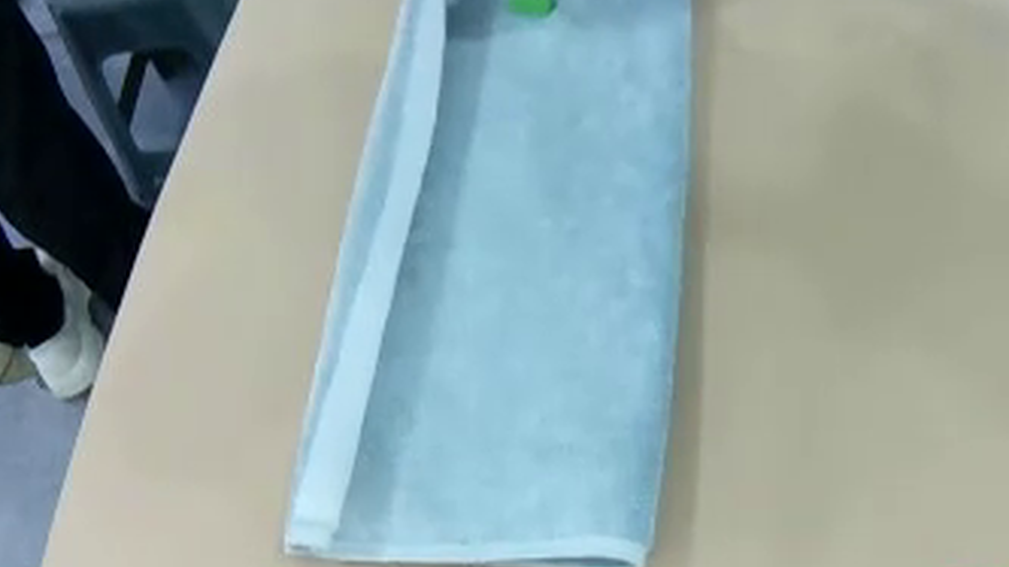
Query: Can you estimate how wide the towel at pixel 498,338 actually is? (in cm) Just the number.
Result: 16.1
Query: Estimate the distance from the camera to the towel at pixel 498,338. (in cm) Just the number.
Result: 48.3
